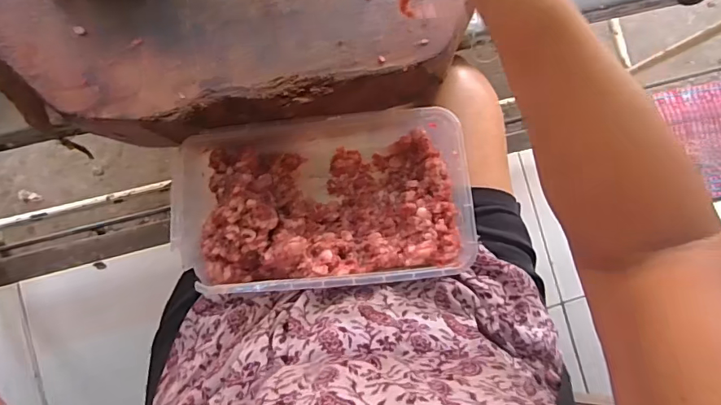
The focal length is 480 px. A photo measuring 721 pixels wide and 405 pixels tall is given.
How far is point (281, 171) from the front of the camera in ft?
1.568

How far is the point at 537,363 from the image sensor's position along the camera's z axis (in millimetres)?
477

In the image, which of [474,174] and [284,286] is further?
[474,174]

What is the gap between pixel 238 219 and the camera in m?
0.427

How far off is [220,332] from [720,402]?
14.54 inches

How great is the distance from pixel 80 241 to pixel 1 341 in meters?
0.251

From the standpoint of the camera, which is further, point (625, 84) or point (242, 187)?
point (242, 187)

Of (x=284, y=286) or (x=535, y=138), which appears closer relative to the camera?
(x=535, y=138)

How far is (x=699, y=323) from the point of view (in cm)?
24.4

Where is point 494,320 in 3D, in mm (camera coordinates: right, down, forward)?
(125, 111, 447)

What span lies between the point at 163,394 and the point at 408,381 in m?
0.257

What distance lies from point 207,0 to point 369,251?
25.7 centimetres

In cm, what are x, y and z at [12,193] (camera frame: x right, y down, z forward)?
(-79.7, -2.1, 109.7)

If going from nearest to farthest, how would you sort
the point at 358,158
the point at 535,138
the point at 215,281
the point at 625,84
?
the point at 625,84 → the point at 535,138 → the point at 215,281 → the point at 358,158

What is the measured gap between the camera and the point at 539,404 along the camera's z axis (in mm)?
354

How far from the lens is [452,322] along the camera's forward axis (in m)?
0.436

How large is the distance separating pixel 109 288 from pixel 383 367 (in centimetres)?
91.6

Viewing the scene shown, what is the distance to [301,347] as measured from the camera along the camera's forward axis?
0.396m

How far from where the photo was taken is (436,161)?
467 millimetres

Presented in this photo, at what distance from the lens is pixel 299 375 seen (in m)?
0.326

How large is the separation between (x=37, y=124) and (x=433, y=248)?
38.5cm

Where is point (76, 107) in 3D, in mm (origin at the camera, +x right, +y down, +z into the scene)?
(-210, -70, 353)

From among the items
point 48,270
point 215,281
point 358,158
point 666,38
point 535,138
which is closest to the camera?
point 535,138
